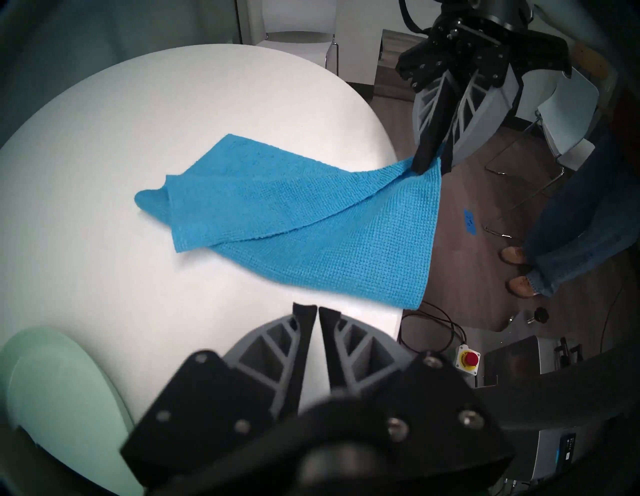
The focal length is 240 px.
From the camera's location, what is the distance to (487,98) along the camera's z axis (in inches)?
5.27

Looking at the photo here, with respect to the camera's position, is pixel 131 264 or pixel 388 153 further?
pixel 388 153

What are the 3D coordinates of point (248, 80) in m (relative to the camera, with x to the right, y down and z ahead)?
(-0.107, -0.253, 0.343)

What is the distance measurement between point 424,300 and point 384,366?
95.4 cm

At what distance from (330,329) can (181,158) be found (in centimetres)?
24.0

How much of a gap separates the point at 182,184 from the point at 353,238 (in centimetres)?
14.9

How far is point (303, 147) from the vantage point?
9.76 inches

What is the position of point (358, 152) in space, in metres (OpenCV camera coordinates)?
(0.041, -0.096, 0.244)

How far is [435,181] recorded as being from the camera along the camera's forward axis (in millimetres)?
160

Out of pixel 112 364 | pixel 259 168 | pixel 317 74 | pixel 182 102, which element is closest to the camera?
pixel 112 364

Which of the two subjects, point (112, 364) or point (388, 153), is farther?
point (388, 153)

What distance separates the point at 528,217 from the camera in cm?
119.9

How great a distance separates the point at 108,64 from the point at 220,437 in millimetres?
1222

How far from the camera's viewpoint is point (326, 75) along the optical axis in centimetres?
35.1

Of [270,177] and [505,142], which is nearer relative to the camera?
[270,177]

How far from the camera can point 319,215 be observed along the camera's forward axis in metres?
0.192

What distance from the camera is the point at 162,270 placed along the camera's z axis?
0.552 ft

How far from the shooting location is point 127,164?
0.773 ft

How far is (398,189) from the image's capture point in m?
0.170

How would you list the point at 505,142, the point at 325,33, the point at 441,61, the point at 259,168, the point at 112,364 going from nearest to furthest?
the point at 112,364
the point at 441,61
the point at 259,168
the point at 325,33
the point at 505,142

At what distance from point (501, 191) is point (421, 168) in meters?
1.524

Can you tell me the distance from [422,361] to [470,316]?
1023 millimetres

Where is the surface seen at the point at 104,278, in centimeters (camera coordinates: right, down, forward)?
(-16.3, 2.5, 16.3)
